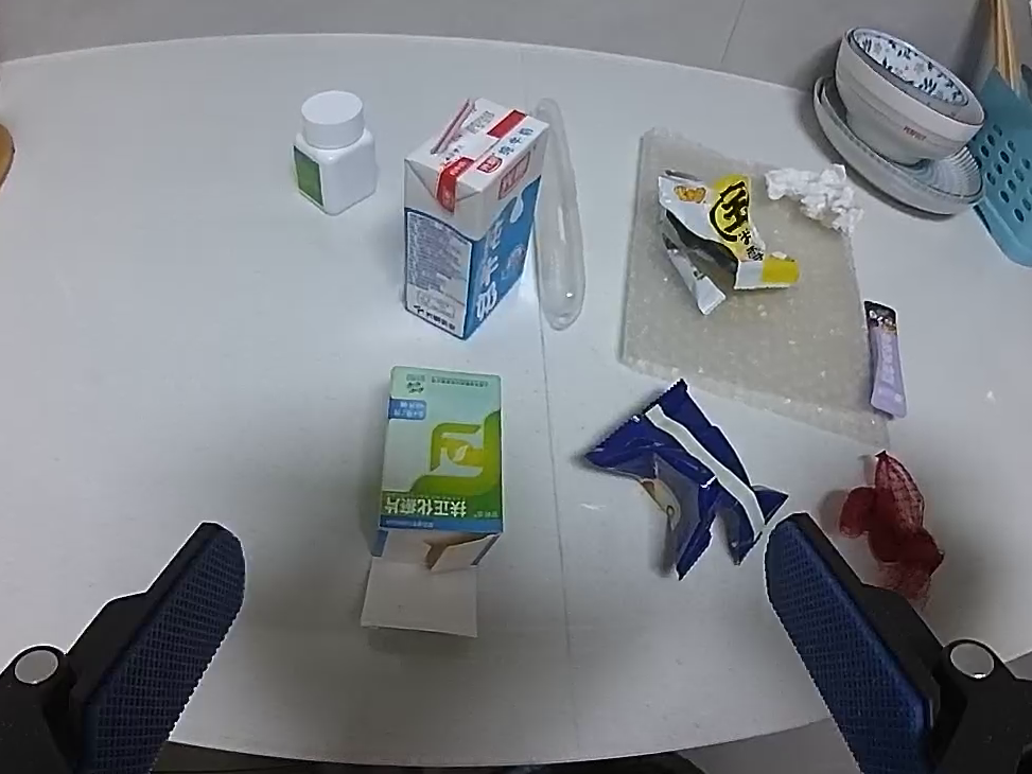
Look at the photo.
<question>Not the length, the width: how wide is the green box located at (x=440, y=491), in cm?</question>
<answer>4.7 centimetres</answer>
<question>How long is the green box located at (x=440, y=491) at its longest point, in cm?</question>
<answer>8.5 centimetres</answer>
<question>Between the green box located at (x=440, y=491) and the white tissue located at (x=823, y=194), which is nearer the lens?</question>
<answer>the green box</answer>
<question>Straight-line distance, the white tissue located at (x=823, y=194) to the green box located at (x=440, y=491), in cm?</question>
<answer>35.3 centimetres</answer>
